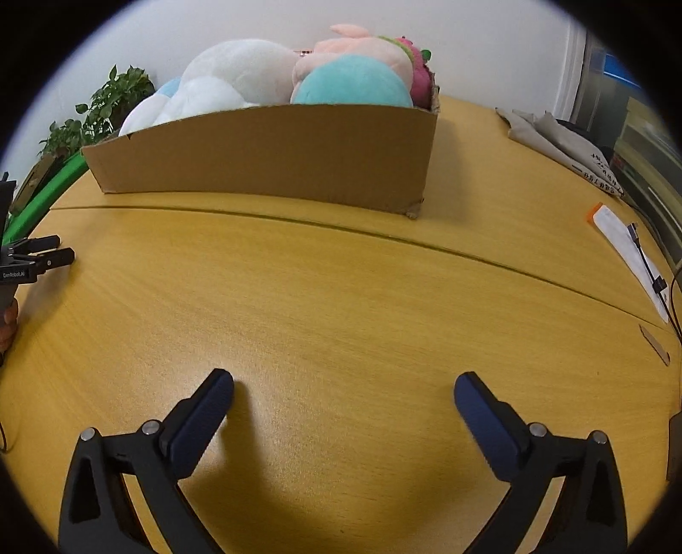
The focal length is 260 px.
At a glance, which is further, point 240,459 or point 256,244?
point 256,244

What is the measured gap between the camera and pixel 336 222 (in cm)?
18.1

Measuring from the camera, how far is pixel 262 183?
19.2 cm

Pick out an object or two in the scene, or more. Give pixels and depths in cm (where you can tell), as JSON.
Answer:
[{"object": "cardboard box", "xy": [273, 149], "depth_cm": 16.2}, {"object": "small card", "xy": [654, 345]}, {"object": "cable", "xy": [645, 262]}]

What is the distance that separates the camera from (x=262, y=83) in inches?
6.18

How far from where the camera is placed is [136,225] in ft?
0.632

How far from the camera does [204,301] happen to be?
141 mm

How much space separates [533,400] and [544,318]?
5.8cm

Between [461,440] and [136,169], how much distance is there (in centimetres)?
36.0

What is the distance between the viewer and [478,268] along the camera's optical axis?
0.156m

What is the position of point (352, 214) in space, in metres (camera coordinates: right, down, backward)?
(0.007, -0.059, -0.186)

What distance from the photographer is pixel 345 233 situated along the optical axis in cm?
17.4

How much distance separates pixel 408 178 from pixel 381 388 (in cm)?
13.2

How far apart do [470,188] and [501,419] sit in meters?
0.221

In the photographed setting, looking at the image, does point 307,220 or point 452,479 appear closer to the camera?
point 452,479

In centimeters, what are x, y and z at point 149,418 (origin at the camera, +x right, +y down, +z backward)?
(-10.0, 6.4, -9.7)

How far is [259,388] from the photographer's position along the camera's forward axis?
0.369 feet

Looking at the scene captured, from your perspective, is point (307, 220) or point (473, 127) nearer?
point (307, 220)
